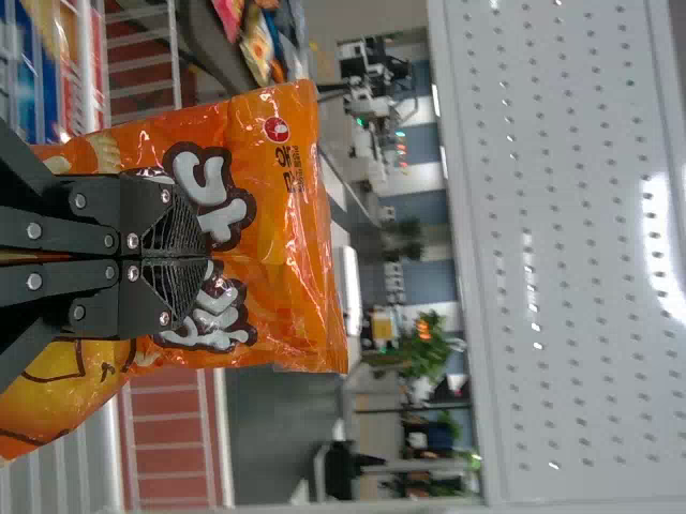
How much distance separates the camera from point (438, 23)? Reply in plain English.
About 36.5 cm from the camera.
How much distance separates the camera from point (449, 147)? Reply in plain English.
About 36.0 cm from the camera.
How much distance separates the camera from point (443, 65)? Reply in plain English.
About 36.3 cm from the camera.
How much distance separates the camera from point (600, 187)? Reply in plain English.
About 34.3 cm from the camera.
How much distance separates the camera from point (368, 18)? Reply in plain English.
About 218.7 cm from the camera.
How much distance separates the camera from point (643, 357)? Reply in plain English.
About 33.4 cm from the camera.
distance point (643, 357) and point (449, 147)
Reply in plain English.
Estimated: 23.1 cm.
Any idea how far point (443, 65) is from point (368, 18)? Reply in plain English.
Roughly 211.5 cm in a straight line.
